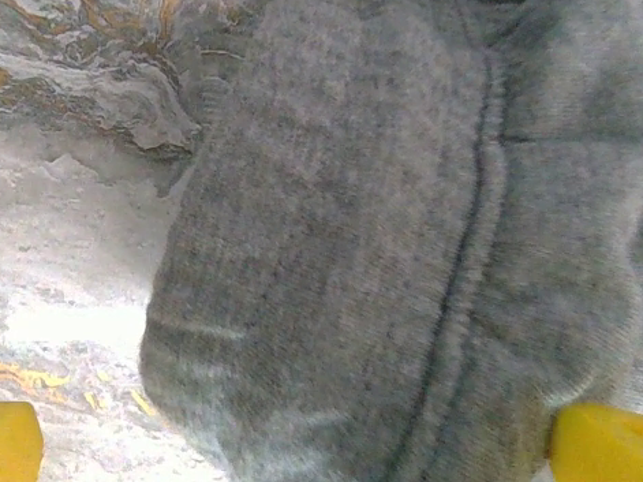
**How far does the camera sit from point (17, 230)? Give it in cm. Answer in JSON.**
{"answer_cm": 13.9}

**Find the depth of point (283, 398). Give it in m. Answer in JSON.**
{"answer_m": 0.098}

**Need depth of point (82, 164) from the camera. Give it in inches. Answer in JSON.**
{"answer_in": 5.5}

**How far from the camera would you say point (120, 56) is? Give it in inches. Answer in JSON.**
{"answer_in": 5.3}

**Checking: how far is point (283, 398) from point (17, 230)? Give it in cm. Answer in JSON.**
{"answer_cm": 9.2}

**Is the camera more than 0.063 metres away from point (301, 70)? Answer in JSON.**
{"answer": true}

